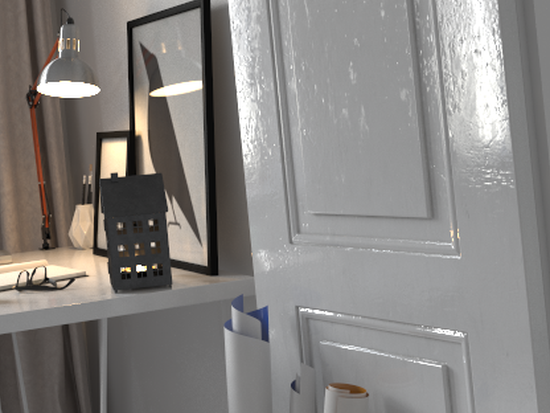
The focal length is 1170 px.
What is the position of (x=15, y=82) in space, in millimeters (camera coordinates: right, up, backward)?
(-799, 378, -3543)

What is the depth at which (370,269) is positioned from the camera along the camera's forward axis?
1.99 m

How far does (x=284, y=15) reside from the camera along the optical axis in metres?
2.10

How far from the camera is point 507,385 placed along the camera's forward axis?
1.78 m

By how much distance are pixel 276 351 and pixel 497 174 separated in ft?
2.19

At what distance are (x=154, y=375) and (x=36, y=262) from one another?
0.57 metres

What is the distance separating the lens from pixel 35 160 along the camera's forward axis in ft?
11.6

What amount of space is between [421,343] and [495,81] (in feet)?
1.49

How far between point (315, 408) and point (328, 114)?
1.76 feet

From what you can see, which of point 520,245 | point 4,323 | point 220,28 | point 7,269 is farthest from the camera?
point 7,269

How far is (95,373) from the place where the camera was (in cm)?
375

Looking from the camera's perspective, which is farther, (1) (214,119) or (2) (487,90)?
(1) (214,119)

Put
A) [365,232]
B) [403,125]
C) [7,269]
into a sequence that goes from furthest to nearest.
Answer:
1. [7,269]
2. [365,232]
3. [403,125]

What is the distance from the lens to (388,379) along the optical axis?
1988 millimetres

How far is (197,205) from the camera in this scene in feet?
8.76

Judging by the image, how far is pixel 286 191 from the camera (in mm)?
2150

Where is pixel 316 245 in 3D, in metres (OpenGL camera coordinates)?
(0.07, -0.07, -2.10)

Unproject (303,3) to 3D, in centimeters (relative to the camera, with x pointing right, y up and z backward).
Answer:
(5, 35, -204)

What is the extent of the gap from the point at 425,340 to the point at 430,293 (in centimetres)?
8

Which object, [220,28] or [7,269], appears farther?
[7,269]

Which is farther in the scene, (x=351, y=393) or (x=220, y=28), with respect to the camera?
(x=220, y=28)

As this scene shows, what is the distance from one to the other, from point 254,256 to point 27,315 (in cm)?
47

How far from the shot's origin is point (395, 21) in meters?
1.86
